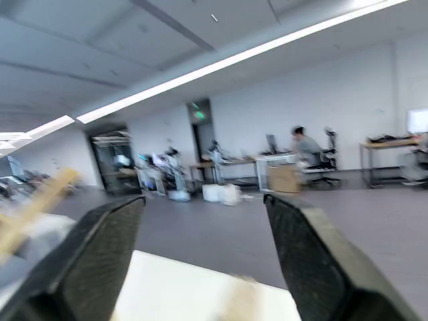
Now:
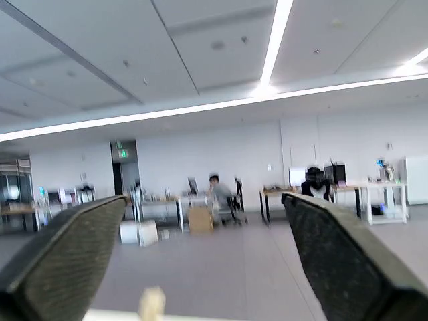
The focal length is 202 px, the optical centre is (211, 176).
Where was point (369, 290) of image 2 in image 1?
on the gripper
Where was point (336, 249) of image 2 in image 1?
on the gripper
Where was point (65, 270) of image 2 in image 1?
on the gripper
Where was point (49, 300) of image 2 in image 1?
on the gripper
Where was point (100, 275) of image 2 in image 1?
on the gripper
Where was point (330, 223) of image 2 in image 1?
on the gripper
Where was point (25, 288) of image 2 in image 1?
on the gripper
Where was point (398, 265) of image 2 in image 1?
on the gripper
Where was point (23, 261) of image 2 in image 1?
on the gripper
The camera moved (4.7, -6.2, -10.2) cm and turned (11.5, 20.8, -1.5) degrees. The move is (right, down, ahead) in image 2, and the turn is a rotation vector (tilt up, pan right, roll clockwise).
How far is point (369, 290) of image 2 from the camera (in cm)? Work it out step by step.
Match in image 1: it moves with the camera, so can't triangulate
Depth by eye ≈ 5.2 cm
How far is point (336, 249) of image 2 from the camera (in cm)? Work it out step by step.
Match in image 1: it moves with the camera, so can't triangulate
Depth by eye ≈ 6.2 cm
